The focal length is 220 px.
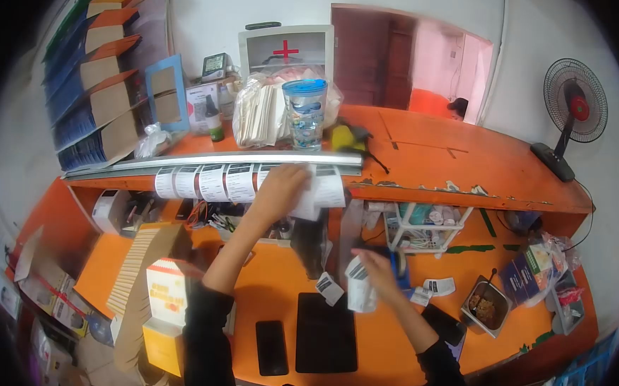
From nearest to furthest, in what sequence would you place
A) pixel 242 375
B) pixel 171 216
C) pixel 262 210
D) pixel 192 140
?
1. pixel 262 210
2. pixel 242 375
3. pixel 192 140
4. pixel 171 216

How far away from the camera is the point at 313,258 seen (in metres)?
0.578

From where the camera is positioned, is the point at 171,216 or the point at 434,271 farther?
the point at 171,216

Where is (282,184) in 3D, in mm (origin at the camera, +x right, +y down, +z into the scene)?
(-43, -13, 345)

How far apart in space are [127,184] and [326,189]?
549mm

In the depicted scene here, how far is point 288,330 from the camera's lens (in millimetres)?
527

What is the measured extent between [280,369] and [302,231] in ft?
1.280

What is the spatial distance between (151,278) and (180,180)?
0.738 feet

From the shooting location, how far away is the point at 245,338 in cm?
49.8

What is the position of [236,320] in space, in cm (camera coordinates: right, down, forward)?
(-22.2, 37.5, 54.2)

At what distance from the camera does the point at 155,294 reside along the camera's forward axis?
32.9 cm

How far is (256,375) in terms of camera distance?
0.408 meters

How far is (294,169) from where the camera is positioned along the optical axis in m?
0.365

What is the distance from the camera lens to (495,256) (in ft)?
2.030

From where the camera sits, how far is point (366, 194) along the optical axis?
1.282ft

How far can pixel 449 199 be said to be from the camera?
37.3cm

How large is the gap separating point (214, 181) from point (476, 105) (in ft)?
3.181

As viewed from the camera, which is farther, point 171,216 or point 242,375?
point 171,216

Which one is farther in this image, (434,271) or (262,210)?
(434,271)

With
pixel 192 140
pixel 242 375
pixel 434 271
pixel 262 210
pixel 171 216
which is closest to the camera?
pixel 262 210

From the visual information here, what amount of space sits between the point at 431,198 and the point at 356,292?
230 mm

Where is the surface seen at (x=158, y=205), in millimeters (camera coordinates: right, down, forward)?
(-772, 53, 916)

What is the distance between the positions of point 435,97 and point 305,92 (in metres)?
2.314
